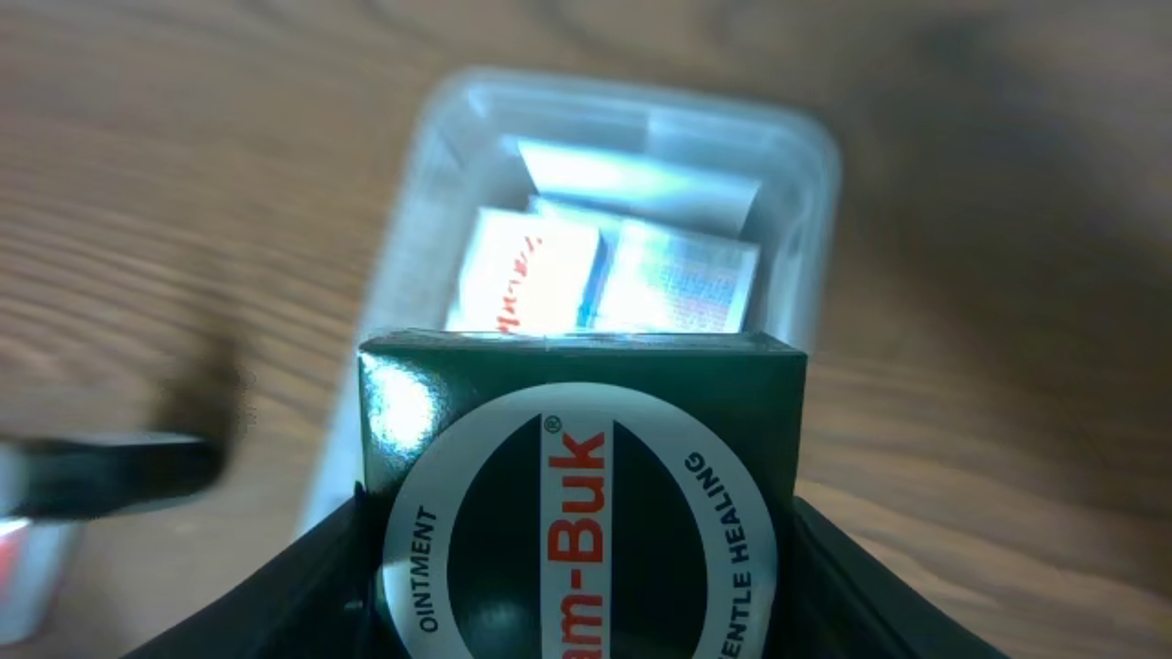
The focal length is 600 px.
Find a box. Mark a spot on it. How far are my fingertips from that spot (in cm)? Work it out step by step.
Where the fingertips would meet: at (579, 545), depth ≈ 9.5 cm
Box: at (579, 458), depth ≈ 7.8 cm
Ahead = object depth - fingertip depth = 7.8 - 9.5 = -1.7 cm
Right of the fingertips ≈ 0.0 cm
Down from the fingertips ≈ -1.8 cm
Distance = √(ahead² + right² + down²) = √((-1.7)² + 0.0² + (-1.8)²) = 2.5 cm
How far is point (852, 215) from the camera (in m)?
0.270
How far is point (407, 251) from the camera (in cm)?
29.8
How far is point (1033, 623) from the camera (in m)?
0.232
